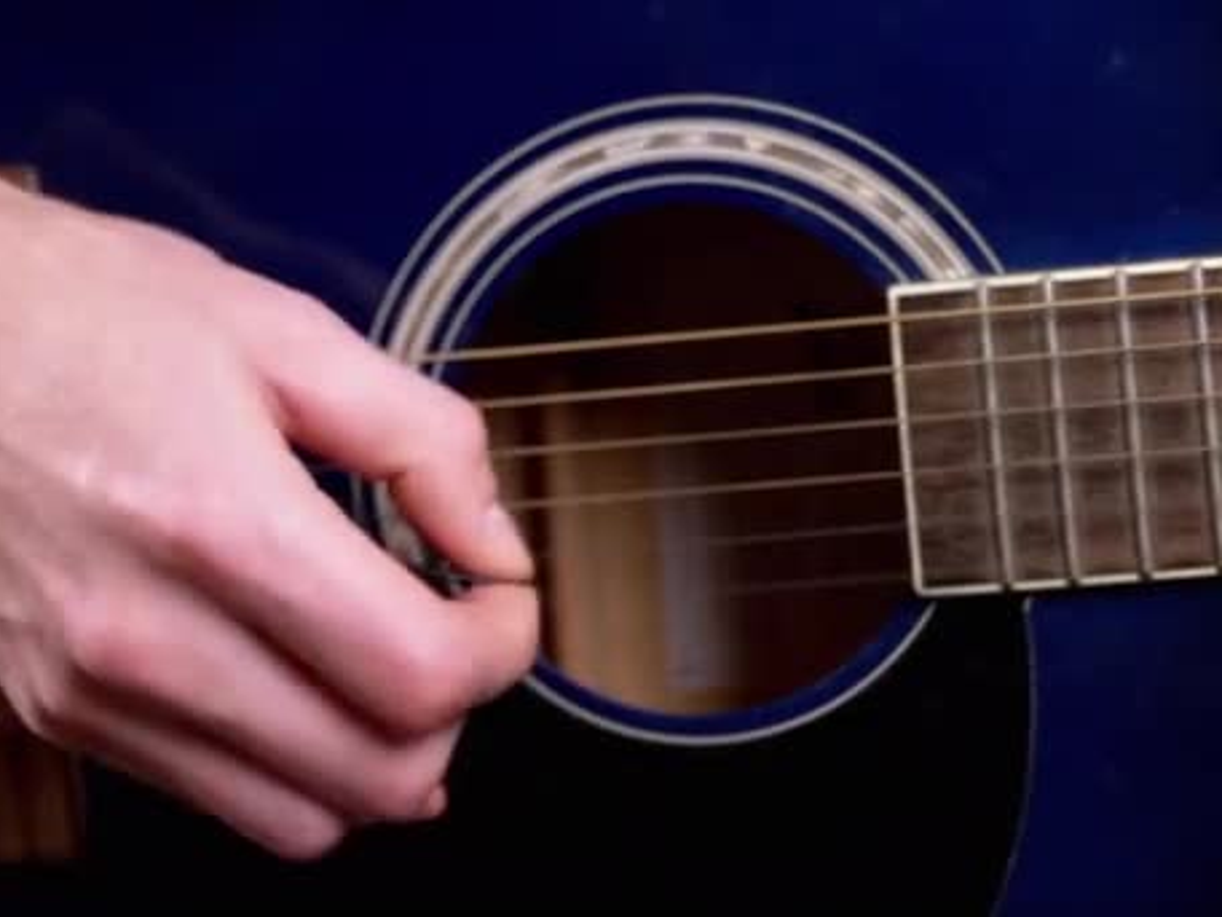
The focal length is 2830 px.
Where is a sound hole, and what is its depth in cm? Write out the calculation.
Location: (703, 467)
Endpoints: (649, 210), (751, 703)
Span in the image = sqrt((751 - 649)**2 + (703 - 210)**2) = 503 px
Actual span ~ 10.7 cm
Distance = focal length * actual span / span in the image = 2830 * 10.7 / 503 = 60.2 cm
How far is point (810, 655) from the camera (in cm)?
62.3
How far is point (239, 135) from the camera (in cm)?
53.6
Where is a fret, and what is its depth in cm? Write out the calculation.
Location: (1172, 419)
Endpoints: (1161, 269), (1183, 567)
Span in the image = sqrt((1183 - 1161)**2 + (567 - 269)**2) = 299 px
Actual span ~ 5.5 cm
Distance = focal length * actual span / span in the image = 2830 * 5.5 / 299 = 52.1 cm
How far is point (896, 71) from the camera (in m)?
0.529
